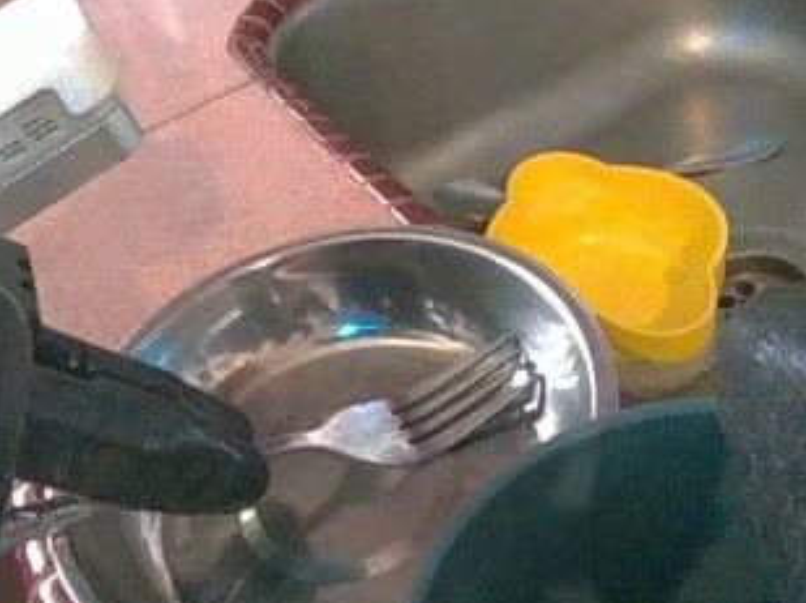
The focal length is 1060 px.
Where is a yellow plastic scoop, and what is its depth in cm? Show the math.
Location: (632, 233)
Edge pixels: (492, 225), (720, 282)
Size in the image = √((720 - 492)² + (282 - 225)²) = 235 px
True size ≈ 10.9 cm
Depth = focal length · true size / size in the image = 1060 · 10.9 / 235 = 49.2 cm
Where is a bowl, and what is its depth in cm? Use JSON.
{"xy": [283, 593], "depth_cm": 26.6}
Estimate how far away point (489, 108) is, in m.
0.619
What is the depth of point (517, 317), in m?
0.282
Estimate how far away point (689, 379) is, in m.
0.436
